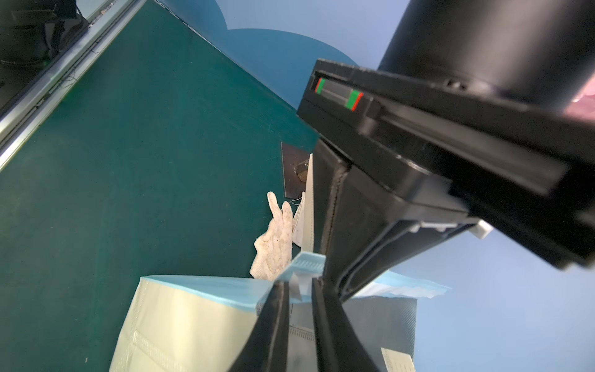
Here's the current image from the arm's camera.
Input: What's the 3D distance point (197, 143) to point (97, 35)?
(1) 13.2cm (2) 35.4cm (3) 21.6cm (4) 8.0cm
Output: 3
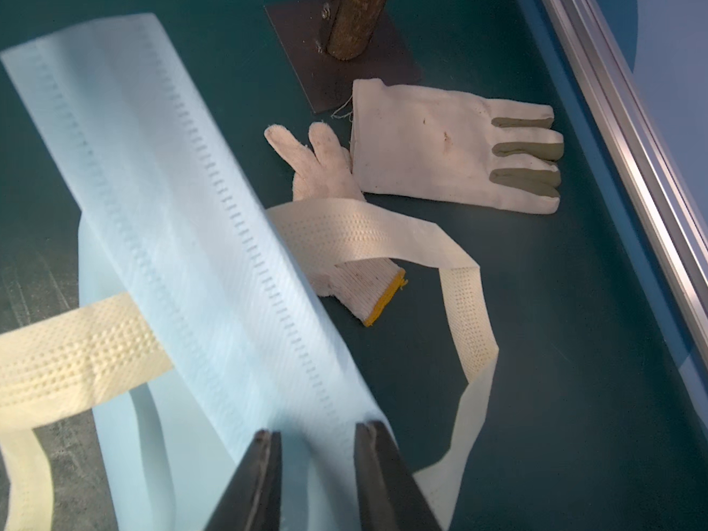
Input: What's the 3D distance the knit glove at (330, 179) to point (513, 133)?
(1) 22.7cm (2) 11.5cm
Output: 1
